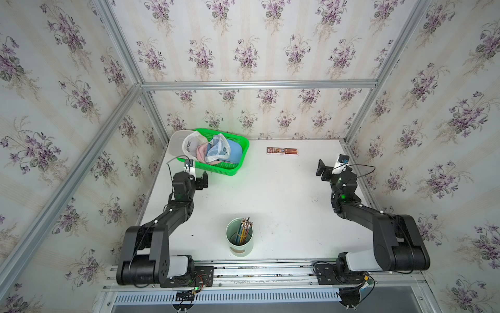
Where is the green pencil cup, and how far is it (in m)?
(241, 251), 0.731 m
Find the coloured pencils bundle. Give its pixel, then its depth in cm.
(246, 225), 69.8 cm
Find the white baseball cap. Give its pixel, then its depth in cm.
(183, 144), 105.8 cm
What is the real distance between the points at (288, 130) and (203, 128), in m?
0.544
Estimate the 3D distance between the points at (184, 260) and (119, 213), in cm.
41.3
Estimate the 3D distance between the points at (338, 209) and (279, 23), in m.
0.783
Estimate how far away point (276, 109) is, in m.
1.110
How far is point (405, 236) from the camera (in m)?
0.484
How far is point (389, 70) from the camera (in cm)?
90.2
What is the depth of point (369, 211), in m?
0.555
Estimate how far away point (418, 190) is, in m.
0.789
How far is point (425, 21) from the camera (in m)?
0.737
